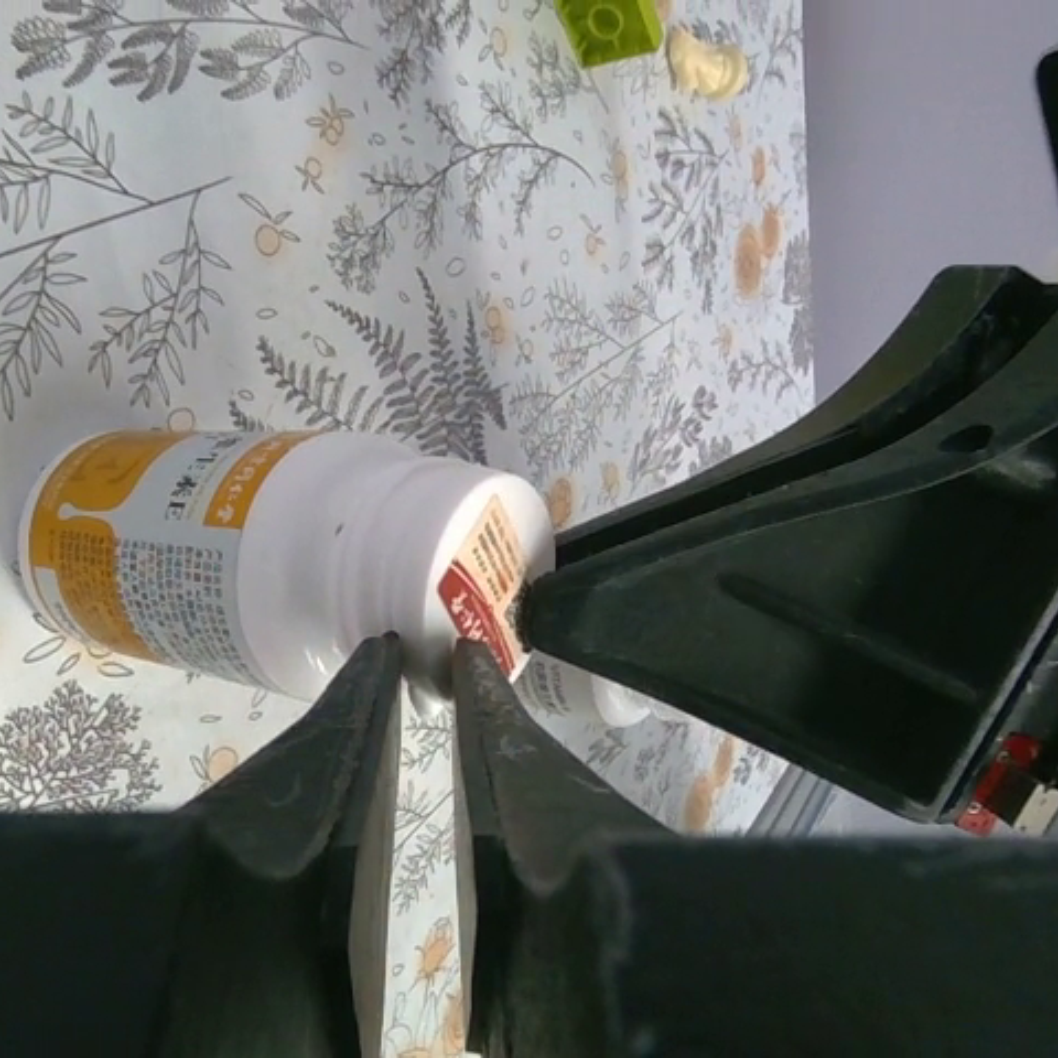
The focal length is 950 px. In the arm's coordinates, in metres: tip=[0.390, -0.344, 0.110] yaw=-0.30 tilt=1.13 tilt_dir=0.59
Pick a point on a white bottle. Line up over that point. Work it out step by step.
White bottle: pixel (232, 552)
Where the gripper would land: (59, 595)
Offset right in the picture ≈ -0.009 m, after correcting for the viewing angle (in raw pixels, the point is right of the landing spot)
Offset up in the picture ≈ 0.016 m
Picture right, in the arm's axes = (cos(yaw), sin(yaw)) = (cos(-0.30), sin(-0.30)) = (0.955, -0.296)
Picture up, in the arm's axes = (-sin(yaw), cos(yaw)) = (0.296, 0.955)
Move = offset right × picture right + offset up × picture up = -0.009 × (0.955, -0.296) + 0.016 × (0.296, 0.955) = (-0.004, 0.018) m
Target = tip + move = (0.390, -0.344) + (-0.004, 0.018) = (0.386, -0.326) m
Distance to move = √((-0.004)² + 0.018²) = 0.018 m
Lined up to begin with (within 0.02 m)? 0.018 < 0.02, so yes
